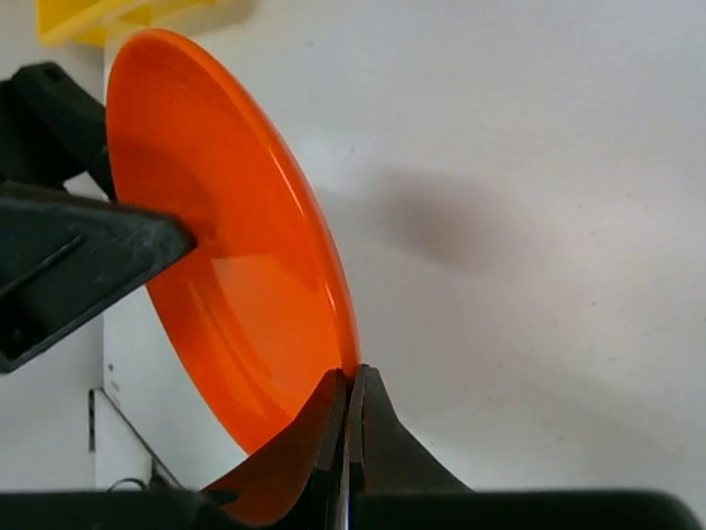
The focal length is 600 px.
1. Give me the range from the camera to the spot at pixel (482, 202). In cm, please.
29.0
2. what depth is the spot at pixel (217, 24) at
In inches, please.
19.1
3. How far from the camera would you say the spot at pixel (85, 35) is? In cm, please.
62.5
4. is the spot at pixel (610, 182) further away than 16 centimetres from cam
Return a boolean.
true
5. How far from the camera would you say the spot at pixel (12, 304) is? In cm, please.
21.3
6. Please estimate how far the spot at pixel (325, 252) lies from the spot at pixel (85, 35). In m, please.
0.603
